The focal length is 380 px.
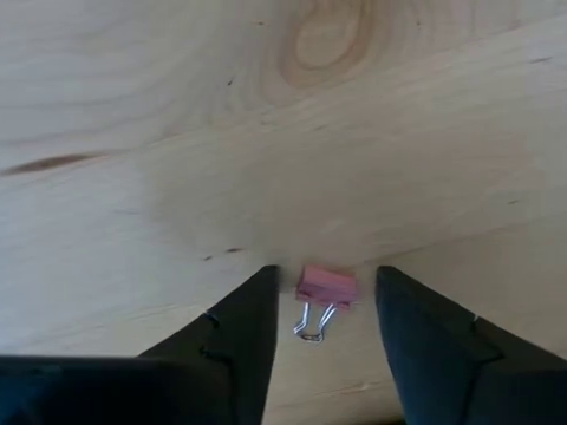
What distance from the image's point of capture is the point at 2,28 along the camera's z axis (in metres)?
0.086

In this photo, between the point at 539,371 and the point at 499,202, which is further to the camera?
the point at 499,202

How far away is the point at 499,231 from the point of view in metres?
0.095

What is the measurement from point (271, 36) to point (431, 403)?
8.3cm

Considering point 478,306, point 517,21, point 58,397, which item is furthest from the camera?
point 478,306

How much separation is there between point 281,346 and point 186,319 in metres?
0.029

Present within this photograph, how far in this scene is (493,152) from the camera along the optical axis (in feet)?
0.289

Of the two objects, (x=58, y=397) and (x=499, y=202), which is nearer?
(x=58, y=397)

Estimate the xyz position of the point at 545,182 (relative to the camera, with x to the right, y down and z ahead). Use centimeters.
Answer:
(6.3, -0.7, 9.0)

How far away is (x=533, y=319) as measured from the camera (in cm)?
10.3

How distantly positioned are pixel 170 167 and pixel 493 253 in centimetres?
8.5

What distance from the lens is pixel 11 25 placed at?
0.086m

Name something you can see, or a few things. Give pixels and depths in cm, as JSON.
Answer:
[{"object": "table", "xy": [149, 143], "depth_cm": 9.3}, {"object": "pink binder clip", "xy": [326, 283], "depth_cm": 10.2}]

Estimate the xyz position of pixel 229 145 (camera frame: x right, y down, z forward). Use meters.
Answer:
(-0.013, -0.016, 0.092)

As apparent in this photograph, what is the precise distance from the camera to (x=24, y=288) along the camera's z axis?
4.38 inches

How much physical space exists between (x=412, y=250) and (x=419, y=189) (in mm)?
17

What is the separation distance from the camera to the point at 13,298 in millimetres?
113

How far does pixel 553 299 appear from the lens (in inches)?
3.97
